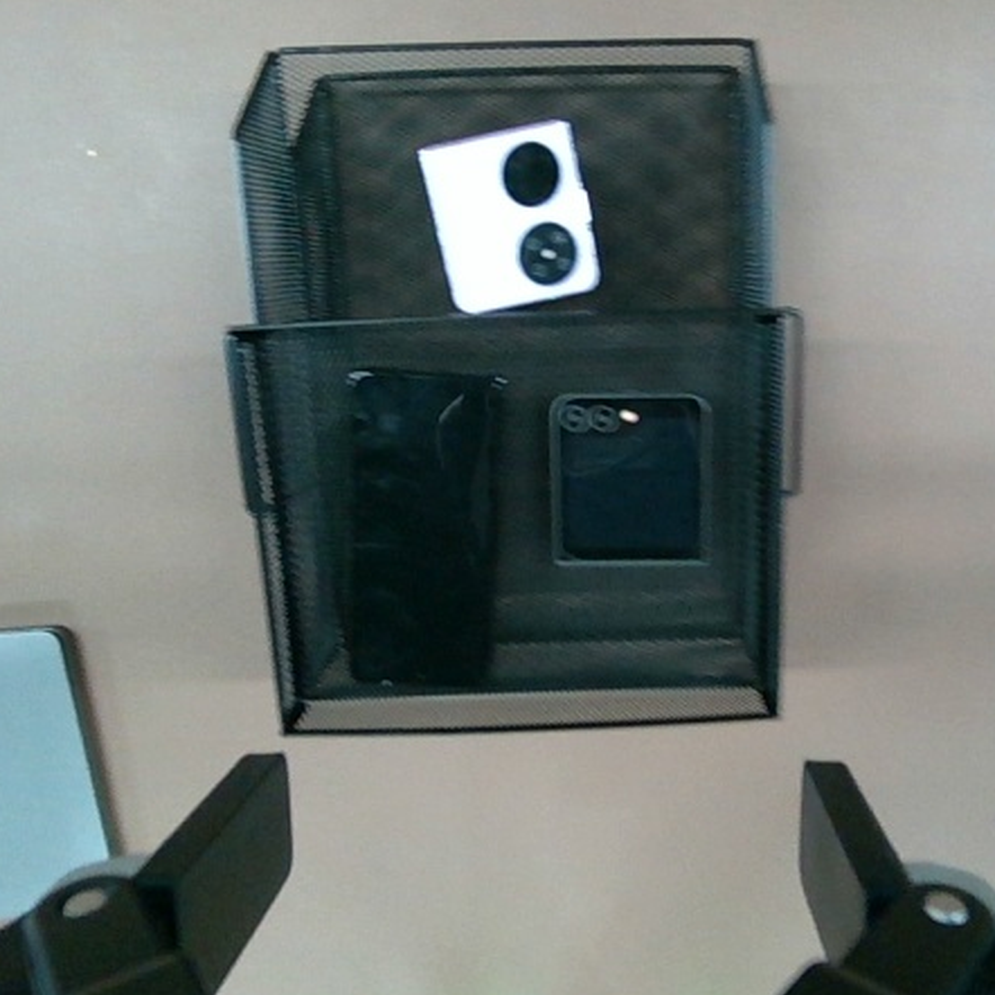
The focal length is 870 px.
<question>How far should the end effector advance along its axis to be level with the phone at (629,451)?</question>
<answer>24.6cm.</answer>
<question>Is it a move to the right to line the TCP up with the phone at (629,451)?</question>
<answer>Yes.</answer>
